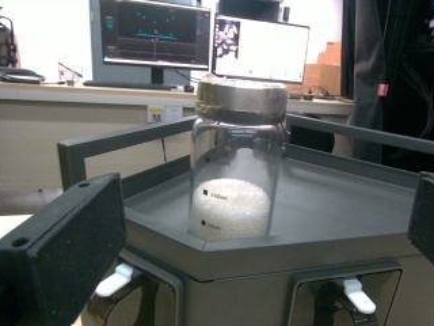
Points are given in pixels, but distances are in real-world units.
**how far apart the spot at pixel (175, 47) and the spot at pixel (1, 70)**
1.01 m

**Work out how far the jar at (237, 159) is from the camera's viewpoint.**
0.18 m

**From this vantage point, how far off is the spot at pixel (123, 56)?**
1.74 m

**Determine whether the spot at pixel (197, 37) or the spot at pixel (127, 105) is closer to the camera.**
the spot at pixel (127, 105)

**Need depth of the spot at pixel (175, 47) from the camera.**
1.78 m

